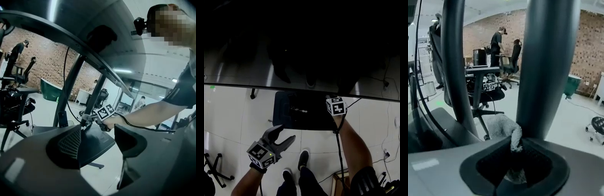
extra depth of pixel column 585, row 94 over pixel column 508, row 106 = 14 inches
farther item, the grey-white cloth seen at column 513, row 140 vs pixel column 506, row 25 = pixel column 506, row 25
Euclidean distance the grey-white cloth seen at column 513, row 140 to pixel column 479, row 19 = 182 inches
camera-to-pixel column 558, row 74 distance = 2 inches
